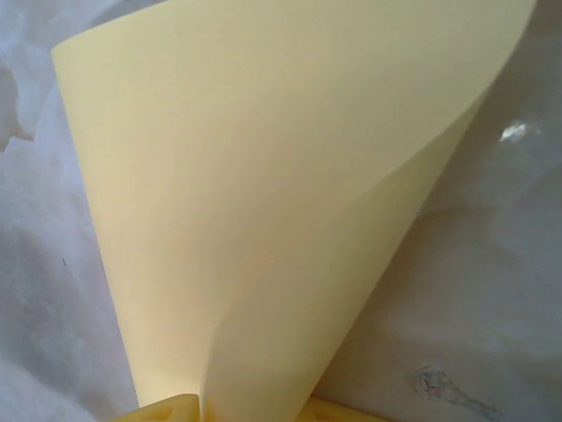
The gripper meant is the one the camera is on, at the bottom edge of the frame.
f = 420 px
[request] How far forward is the paper at (266,142), measured from the fingertips along where the gripper points?
(a) 8.0cm (b) 1.0cm (c) 2.0cm (d) 4.0cm
[reply] b
[request] Compute the lateral displacement of the paper at (266,142) from the center of the fingertips.
[reply] right 0.4cm
